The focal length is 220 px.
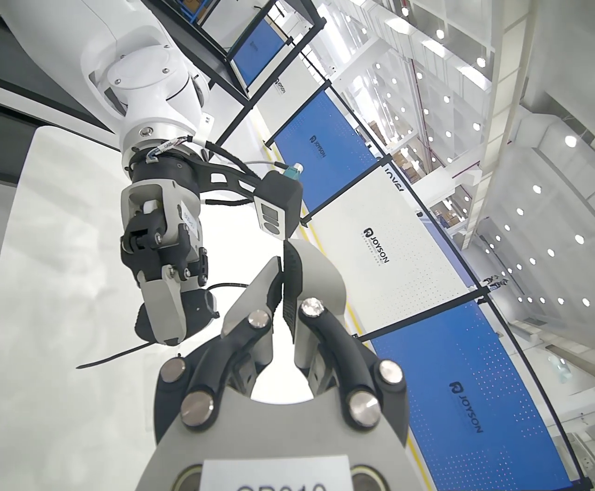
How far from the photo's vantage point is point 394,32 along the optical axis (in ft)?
9.882

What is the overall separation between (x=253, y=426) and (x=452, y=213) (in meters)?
4.817

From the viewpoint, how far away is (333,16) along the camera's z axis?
9.807 ft

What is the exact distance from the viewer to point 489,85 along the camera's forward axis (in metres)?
2.493

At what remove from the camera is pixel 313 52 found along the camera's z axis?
293.7 cm

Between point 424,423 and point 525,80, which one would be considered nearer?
point 424,423

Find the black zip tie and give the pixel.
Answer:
(112,357)

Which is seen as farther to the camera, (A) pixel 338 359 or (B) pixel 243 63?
(B) pixel 243 63

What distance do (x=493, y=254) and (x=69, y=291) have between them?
5944 millimetres

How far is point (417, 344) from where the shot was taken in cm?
115.9

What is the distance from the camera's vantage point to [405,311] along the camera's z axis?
121.8 cm

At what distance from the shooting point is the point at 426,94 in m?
3.522

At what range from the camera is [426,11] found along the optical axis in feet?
8.944

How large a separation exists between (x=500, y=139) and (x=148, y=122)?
157.10 inches

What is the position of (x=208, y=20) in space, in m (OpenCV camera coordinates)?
(-0.662, -1.633, 1.684)

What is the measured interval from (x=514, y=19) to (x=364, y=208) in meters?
2.338

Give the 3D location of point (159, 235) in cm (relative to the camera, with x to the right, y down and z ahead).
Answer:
(-9.0, 0.2, 15.1)

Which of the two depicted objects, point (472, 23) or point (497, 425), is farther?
point (472, 23)
